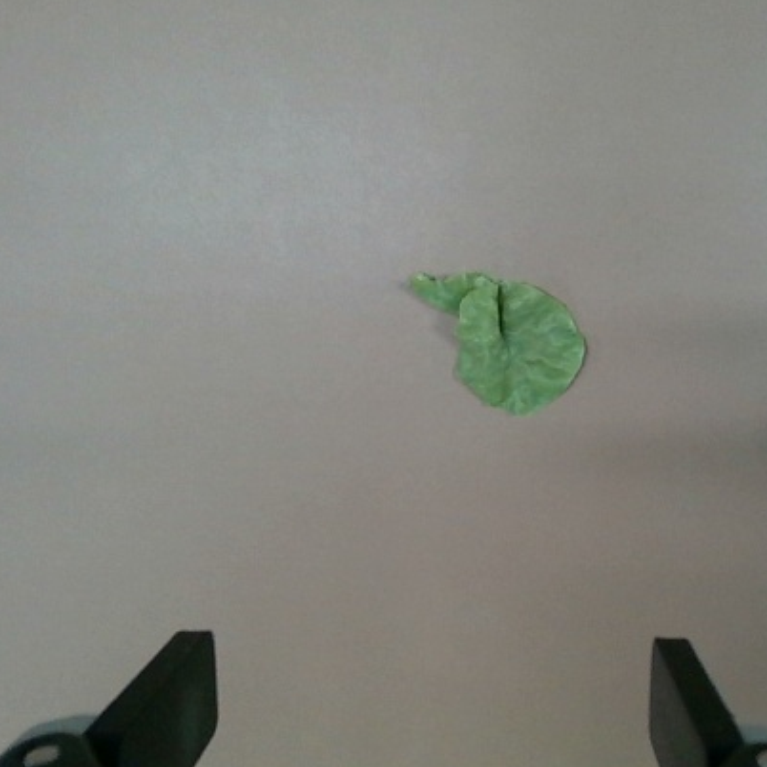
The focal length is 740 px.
Q: how much further forward from the jaw tips to the lettuce at column 506, row 340
Use mm. Answer in a sentence.
A: Counting only the direction the gripper points, the lettuce at column 506, row 340 is ahead of the jaw tips by 436 mm.
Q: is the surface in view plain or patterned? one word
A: plain
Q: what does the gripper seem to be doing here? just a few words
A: reaching to pick up a leaf
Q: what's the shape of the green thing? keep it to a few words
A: roundish with a narrow pointy end
Q: Which side would I find the lettuce at column 506, row 340 on relative to my fingers, left or right? Answer in a sentence.
A: Relative to the end effector, the lettuce at column 506, row 340 falls on the right.
Q: Teleop question: on the wrist feed, do I drive up or down to aim at the lettuce at column 506, row 340? Answer in a sentence.
A: To point straight at the lettuce at column 506, row 340, the robot's hand shifts in its camera picture up.
